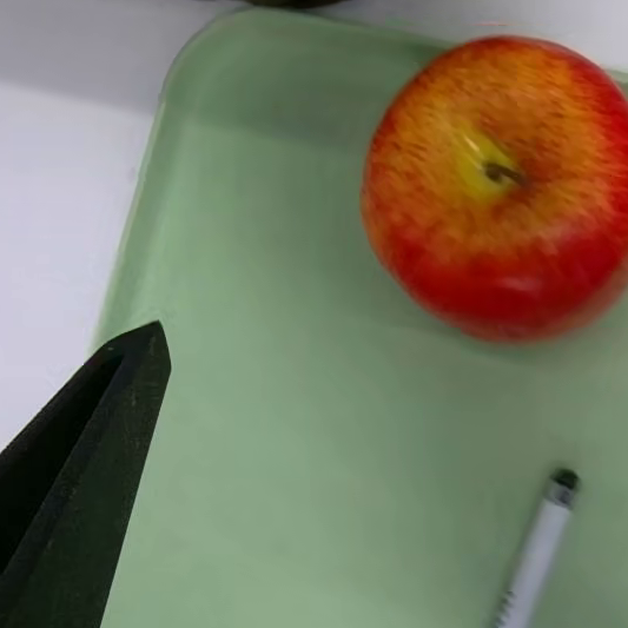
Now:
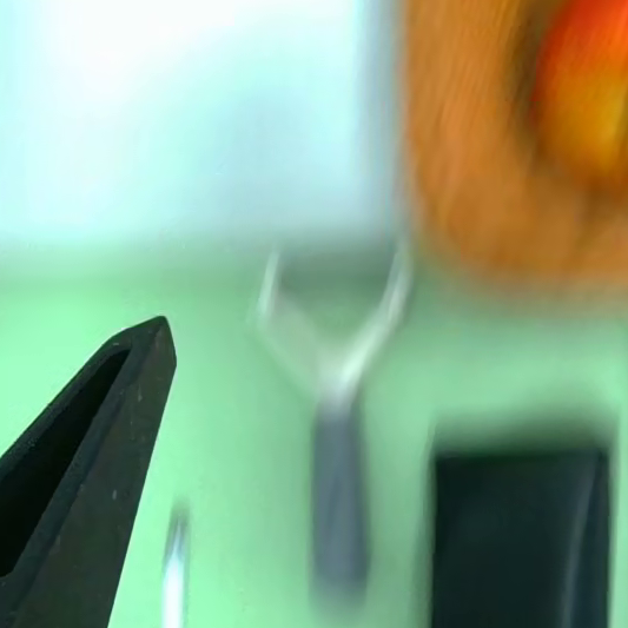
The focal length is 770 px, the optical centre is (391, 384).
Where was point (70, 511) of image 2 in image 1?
on the gripper
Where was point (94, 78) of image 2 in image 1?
out of view
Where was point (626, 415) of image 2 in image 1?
out of view
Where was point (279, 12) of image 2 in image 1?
out of view
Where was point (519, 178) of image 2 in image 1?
out of view
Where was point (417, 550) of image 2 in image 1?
out of view
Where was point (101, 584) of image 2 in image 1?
on the gripper
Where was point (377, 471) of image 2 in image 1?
out of view
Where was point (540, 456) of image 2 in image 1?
out of view
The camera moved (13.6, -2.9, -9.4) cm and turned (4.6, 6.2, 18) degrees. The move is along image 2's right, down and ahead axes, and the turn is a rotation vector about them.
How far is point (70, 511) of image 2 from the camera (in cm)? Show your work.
Same point in image 1: it moves with the camera, so can't triangulate
Depth by eye ≈ 8.7 cm
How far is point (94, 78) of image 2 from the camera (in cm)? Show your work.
Same point in image 1: out of view, so can't triangulate
Depth by eye ≈ 37.0 cm
